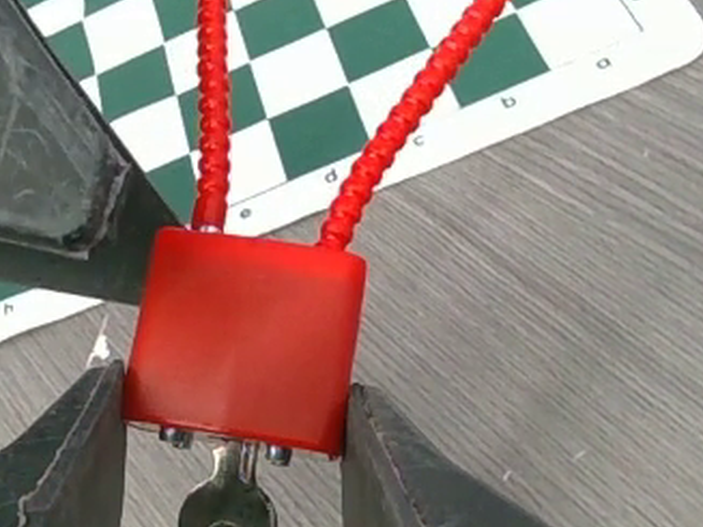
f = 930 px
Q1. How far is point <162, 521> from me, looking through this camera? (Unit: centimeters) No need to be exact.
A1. 32 centimeters.

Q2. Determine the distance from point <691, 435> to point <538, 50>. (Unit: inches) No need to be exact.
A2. 7 inches.

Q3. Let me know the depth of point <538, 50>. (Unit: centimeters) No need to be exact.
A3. 38 centimeters.

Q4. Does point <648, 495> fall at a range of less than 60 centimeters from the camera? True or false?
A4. True.

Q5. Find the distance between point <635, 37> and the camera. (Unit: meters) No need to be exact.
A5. 0.37 meters.

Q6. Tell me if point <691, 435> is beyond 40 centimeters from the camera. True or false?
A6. False.

